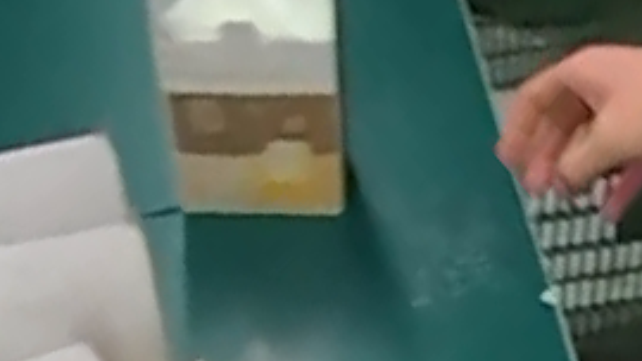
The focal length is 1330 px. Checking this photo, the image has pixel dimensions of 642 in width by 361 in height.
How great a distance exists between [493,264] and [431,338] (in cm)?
6.9

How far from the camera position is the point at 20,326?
65.2cm

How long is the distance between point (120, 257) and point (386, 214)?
322 mm

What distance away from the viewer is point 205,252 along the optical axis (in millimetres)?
940

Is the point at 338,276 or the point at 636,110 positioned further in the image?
the point at 338,276

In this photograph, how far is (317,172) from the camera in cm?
91.9

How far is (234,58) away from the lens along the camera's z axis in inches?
34.07

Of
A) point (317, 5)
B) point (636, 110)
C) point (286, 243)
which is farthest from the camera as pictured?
point (286, 243)

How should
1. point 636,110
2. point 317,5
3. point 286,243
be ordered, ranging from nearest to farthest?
1. point 636,110
2. point 317,5
3. point 286,243

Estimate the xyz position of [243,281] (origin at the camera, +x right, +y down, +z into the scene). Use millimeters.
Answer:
(-53, 70, 919)

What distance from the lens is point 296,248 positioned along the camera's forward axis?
0.937 m

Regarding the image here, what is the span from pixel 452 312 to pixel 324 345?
0.091m

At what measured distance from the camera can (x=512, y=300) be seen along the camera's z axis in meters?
0.919

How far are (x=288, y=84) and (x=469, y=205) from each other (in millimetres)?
153

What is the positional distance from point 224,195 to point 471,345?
0.659ft

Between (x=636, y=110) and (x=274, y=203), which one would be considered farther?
(x=274, y=203)

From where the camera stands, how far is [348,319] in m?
0.912

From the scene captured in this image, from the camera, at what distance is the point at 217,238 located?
3.102 ft

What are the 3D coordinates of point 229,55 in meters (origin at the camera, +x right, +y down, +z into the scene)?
(-0.059, -0.080, 0.863)

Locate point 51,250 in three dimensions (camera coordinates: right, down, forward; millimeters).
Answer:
(-132, 34, 652)

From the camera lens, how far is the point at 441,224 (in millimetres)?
912

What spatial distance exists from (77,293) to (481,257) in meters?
0.348
